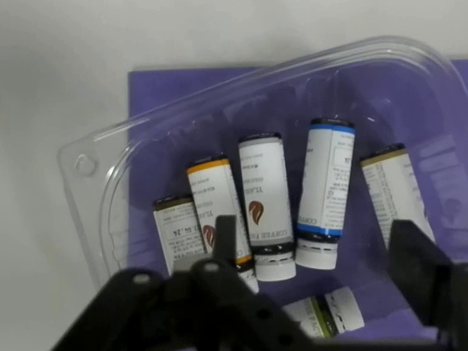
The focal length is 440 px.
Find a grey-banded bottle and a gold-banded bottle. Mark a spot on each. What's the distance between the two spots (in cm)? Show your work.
Grey-banded bottle: at (269, 172), depth: about 22.9 cm
Gold-banded bottle: at (392, 185), depth: about 22.3 cm
Difference across the image: about 6.2 cm
Depth difference = 22.9 - 22.3 = 0.6 cm
Distance = sqrt(difference across the image^2 + depth difference^2) = sqrt(6.2^2 + 0.6^2) = 6.2 cm
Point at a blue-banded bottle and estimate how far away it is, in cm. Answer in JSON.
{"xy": [326, 177], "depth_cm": 22.6}
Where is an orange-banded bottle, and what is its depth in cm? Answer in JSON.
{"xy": [212, 197], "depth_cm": 23.2}
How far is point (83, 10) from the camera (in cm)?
27.4
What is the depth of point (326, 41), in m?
0.25
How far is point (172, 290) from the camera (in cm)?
12.0
